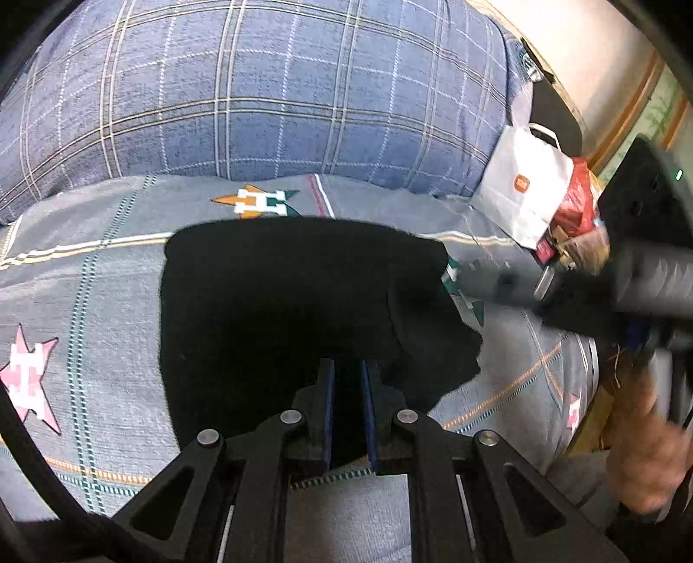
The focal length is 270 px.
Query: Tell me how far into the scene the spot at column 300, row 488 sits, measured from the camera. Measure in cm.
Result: 13.6 cm
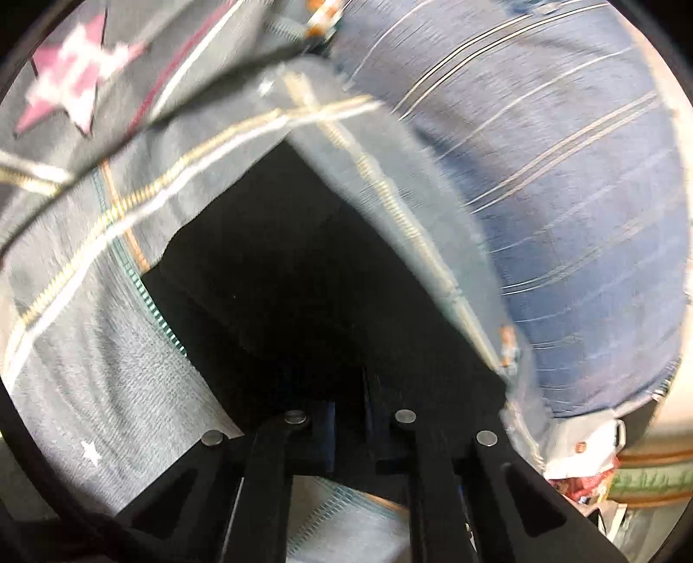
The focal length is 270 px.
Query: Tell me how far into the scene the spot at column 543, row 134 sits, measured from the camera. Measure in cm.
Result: 20.4 cm
